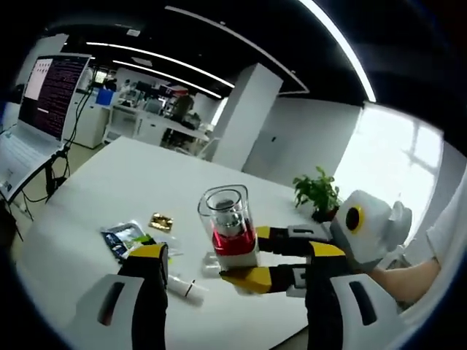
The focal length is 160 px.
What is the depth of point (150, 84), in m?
4.200
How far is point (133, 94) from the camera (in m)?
4.089
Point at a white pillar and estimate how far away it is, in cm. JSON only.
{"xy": [252, 98], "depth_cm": 278.7}
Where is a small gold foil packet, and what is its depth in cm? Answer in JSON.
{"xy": [161, 222], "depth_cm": 39.7}
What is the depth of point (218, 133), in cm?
307.2
